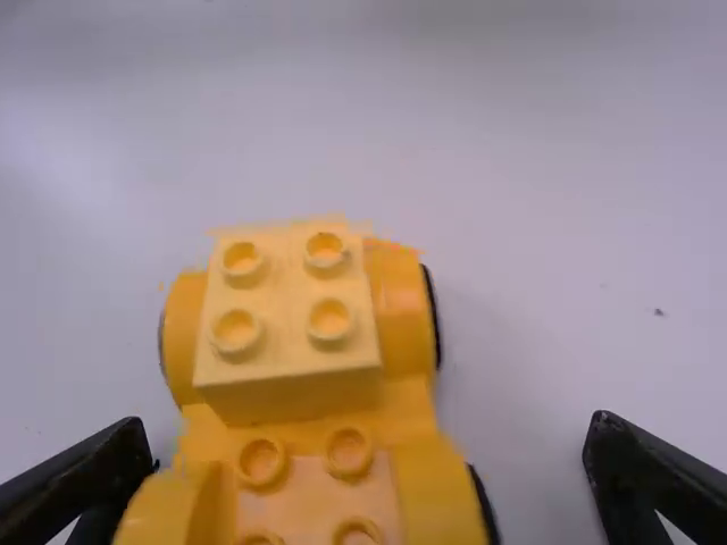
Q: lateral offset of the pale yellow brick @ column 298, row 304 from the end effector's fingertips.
left 13 millimetres
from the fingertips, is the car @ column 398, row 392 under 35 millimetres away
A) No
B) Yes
B
